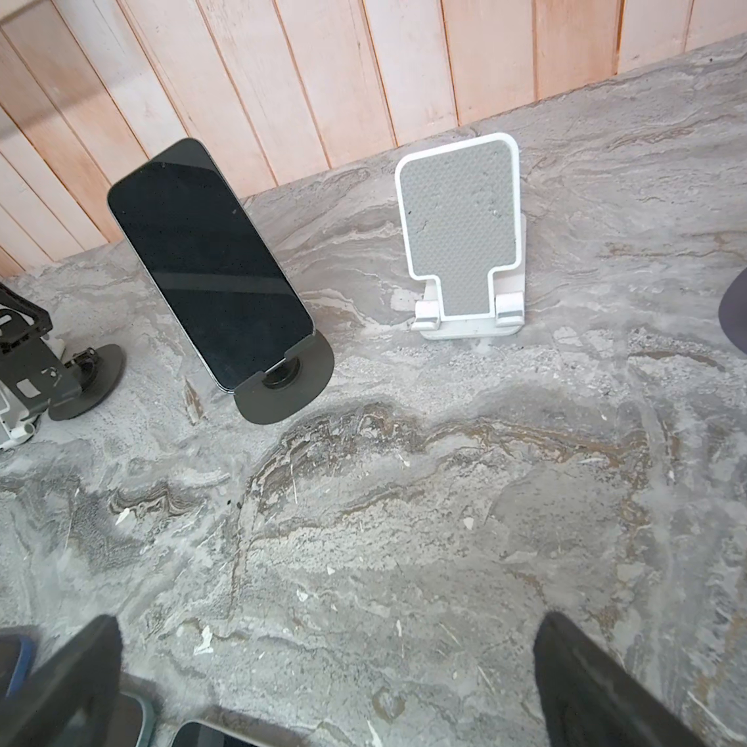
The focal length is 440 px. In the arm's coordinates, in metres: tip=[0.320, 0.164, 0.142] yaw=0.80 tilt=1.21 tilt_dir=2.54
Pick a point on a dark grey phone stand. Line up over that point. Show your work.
Dark grey phone stand: at (271, 395)
Spot straight below the gripper: (442, 709)
Offset right in the picture ≈ -0.092 m
Offset up in the picture ≈ 0.184 m
Picture right, in the arm's axes = (cos(yaw), sin(yaw)) = (cos(0.80), sin(0.80)) = (0.697, 0.717)
Picture up, in the arm's axes = (-sin(yaw), cos(yaw)) = (-0.717, 0.697)
Move = offset right × picture right + offset up × picture up = -0.092 × (0.697, 0.717) + 0.184 × (-0.717, 0.697) = (-0.196, 0.062) m
Goal = tip + move = (0.320, 0.164) + (-0.196, 0.062) = (0.124, 0.226) m
Length of the move = √((-0.196)² + 0.062²) = 0.206 m
Lined up before the move (within 0.02 m)? 0.206 ≥ 0.02, so no
